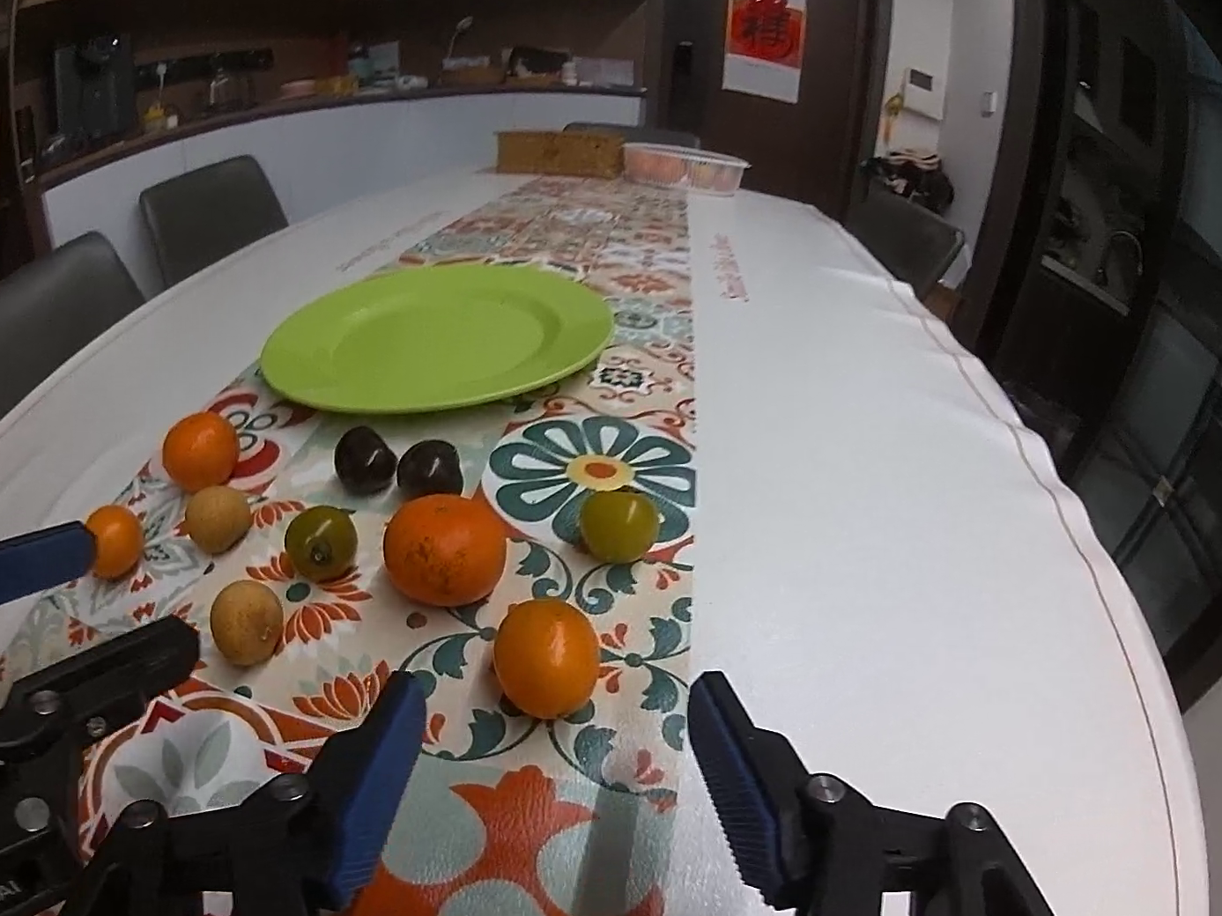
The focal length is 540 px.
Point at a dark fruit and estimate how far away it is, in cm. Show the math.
Location: (365, 463)
Opposite edges: (342, 483), (384, 441)
Span in pixels = sqrt((384 - 342)**2 + (483 - 441)**2) = 59 px
True span ~ 2.5 cm
Distance = focal length * true span / span in pixels = 540 * 2.5 / 59 = 22.9 cm
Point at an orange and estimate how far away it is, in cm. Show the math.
Location: (546, 642)
Opposite edges: (546, 598), (546, 719)
Span in pixels = 719 - 598 = 121 px
True span ~ 3.5 cm
Distance = focal length * true span / span in pixels = 540 * 3.5 / 121 = 15.6 cm
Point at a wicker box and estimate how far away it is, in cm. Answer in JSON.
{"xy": [527, 153], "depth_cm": 92.5}
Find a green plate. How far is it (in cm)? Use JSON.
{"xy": [462, 332], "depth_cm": 33.2}
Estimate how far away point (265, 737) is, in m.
0.145
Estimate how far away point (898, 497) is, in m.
0.241
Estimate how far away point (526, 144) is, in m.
0.913
